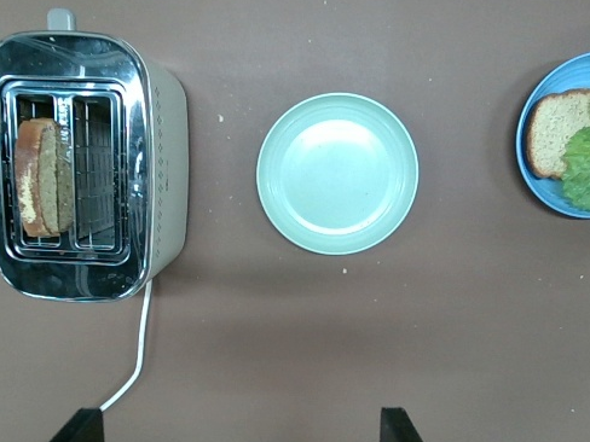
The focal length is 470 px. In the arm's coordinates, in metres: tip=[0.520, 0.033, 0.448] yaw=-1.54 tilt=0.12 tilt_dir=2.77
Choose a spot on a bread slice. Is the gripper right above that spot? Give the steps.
Bread slice: at (42, 166)
Spot straight below the gripper: (282, 219)
Error right in the image ≈ -0.193 m
Error up in the image ≈ 0.082 m
Image right, in the arm's axes = (cos(yaw), sin(yaw)) = (cos(-1.54), sin(-1.54)) = (0.031, -1.000)
Image up, in the arm's axes = (-sin(yaw), cos(yaw)) = (1.000, 0.031)
Move = error right × image right + error up × image up = -0.193 × (0.031, -1.000) + 0.082 × (1.000, 0.031) = (0.076, 0.196) m
Goal = tip + move = (0.520, 0.033) + (0.076, 0.196) = (0.596, 0.229) m
Length of the move = √(0.076² + 0.196²) = 0.210 m
Lined up (within 0.02 m)? 0.210 ≥ 0.02, so no
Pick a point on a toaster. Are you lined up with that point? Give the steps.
Toaster: at (117, 108)
Spot straight below the gripper: (282, 219)
Error right in the image ≈ -0.138 m
Error up in the image ≈ 0.130 m
Image right, in the arm's axes = (cos(yaw), sin(yaw)) = (cos(-1.54), sin(-1.54)) = (0.031, -1.000)
Image up, in the arm's axes = (-sin(yaw), cos(yaw)) = (1.000, 0.031)
Move = error right × image right + error up × image up = -0.138 × (0.031, -1.000) + 0.130 × (1.000, 0.031) = (0.126, 0.142) m
Goal = tip + move = (0.520, 0.033) + (0.126, 0.142) = (0.646, 0.175) m
Length of the move = √(0.126² + 0.142²) = 0.190 m
Lined up (within 0.02 m)? 0.190 ≥ 0.02, so no
